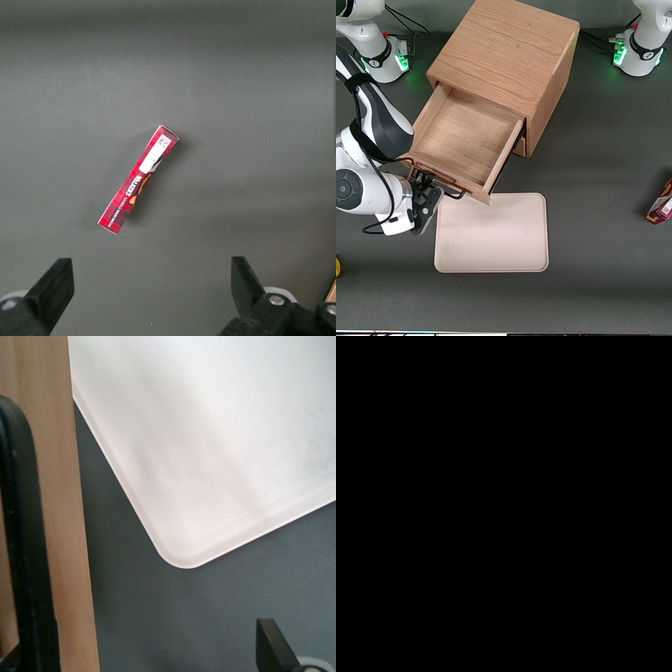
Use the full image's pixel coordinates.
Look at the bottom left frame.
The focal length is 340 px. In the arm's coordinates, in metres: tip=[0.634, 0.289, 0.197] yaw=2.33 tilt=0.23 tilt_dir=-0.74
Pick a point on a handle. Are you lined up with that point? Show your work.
Handle: at (24, 525)
Spot straight below the gripper: (211, 530)
Error right in the picture ≈ -0.026 m
Error up in the picture ≈ 0.056 m
Picture right, in the arm's axes = (cos(yaw), sin(yaw)) = (cos(2.33), sin(2.33)) = (-0.688, 0.725)
Picture up, in the arm's axes = (-sin(yaw), cos(yaw)) = (-0.725, -0.688)
Move = error right × picture right + error up × picture up = -0.026 × (-0.688, 0.725) + 0.056 × (-0.725, -0.688) = (-0.023, -0.057) m
Target = tip + move = (0.634, 0.289) + (-0.023, -0.057) = (0.611, 0.232) m
Length of the move = √((-0.023)² + (-0.057)²) = 0.061 m
Lined up (within 0.02 m)? 0.061 ≥ 0.02, so no
